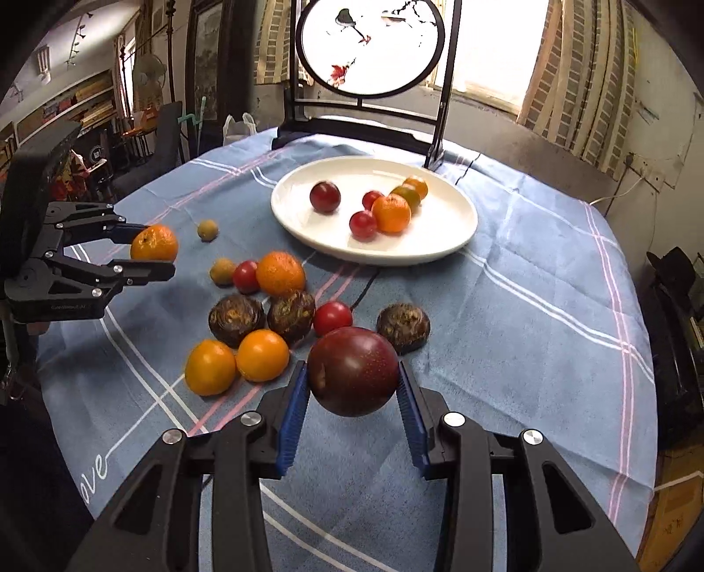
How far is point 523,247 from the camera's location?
327 millimetres

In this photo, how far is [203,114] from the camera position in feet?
4.143

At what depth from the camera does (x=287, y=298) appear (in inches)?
7.99

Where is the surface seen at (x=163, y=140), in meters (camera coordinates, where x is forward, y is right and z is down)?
(1.399, -1.445, -1.210)

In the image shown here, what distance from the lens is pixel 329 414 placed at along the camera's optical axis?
17.2 centimetres

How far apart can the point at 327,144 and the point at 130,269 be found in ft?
1.668

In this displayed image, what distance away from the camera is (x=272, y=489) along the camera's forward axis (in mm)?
131

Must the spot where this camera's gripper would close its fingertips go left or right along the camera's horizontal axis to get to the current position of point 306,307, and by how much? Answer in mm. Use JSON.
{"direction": "left", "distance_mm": 36}

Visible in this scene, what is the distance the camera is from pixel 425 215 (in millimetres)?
338

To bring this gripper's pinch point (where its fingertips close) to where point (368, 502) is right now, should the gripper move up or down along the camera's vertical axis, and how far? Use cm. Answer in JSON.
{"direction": "down", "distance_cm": 8.7}

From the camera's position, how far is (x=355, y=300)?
0.243 meters

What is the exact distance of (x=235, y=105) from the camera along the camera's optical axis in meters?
1.215

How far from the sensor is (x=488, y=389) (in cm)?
18.7

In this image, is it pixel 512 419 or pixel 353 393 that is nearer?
pixel 353 393

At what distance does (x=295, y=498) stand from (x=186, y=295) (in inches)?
8.05

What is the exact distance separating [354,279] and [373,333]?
0.147m

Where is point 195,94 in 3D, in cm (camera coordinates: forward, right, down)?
(120.1, -107.8, -139.9)

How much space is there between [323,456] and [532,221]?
467 millimetres

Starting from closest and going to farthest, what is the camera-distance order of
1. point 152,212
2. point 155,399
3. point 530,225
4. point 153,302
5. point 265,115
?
point 155,399, point 153,302, point 152,212, point 530,225, point 265,115

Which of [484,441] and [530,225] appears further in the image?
[530,225]

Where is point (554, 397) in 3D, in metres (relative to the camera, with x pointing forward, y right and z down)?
(0.178, 0.176, 0.086)

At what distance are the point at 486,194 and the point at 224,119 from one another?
156.7 cm

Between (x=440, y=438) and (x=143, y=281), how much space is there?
0.654 feet

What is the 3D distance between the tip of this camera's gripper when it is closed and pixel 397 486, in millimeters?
85

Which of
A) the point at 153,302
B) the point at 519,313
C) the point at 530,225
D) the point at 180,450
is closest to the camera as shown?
the point at 180,450

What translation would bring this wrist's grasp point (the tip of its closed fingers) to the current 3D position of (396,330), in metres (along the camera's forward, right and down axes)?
(0.073, 0.031, -0.013)
